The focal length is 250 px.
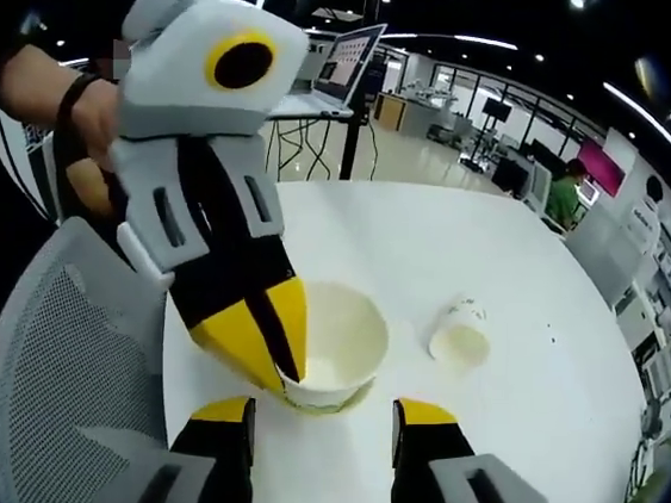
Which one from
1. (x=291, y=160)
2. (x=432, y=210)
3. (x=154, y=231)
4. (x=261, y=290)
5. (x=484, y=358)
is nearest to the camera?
(x=154, y=231)

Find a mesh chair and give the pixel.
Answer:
(54, 367)

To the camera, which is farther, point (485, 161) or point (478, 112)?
point (478, 112)

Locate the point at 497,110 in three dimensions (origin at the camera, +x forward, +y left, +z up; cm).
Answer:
(285.8, -254.4, 228.9)

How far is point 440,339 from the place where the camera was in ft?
0.834

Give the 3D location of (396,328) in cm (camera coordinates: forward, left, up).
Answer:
(29.3, -7.6, -9.4)

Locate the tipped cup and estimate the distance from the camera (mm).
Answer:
(458, 339), 240 mm

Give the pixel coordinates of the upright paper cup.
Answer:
(339, 342)

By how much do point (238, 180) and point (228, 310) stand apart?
0.196 feet

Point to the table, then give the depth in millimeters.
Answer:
(416,242), 438 millimeters

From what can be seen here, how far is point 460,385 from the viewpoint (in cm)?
24.3

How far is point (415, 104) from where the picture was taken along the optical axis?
3.810 meters

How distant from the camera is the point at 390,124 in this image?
425.9 cm

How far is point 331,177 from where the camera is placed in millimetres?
2319

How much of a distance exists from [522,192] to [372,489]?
162.41 inches

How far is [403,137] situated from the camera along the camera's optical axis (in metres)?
4.182

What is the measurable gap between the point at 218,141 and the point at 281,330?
0.095 m

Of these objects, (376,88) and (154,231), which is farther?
(376,88)

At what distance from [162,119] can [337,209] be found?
410mm

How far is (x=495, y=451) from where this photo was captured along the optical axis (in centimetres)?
17.6

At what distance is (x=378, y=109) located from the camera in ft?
14.627
